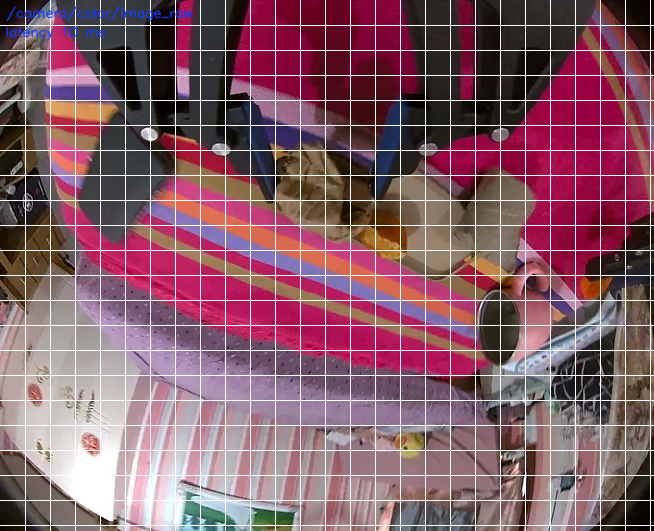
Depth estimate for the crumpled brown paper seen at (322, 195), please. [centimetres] About 10.7 cm.
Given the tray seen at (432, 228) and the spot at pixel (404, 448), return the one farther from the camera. The spot at pixel (404, 448).
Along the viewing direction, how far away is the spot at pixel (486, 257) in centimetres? About 13.3 cm.
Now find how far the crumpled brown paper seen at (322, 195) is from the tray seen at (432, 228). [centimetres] About 11.0 cm.
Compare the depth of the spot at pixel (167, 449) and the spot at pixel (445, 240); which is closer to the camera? The spot at pixel (445, 240).
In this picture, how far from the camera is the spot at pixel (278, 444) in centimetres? About 220.0 cm.
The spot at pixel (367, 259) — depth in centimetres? About 21.1 cm.
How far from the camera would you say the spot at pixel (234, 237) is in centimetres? About 20.7 cm.
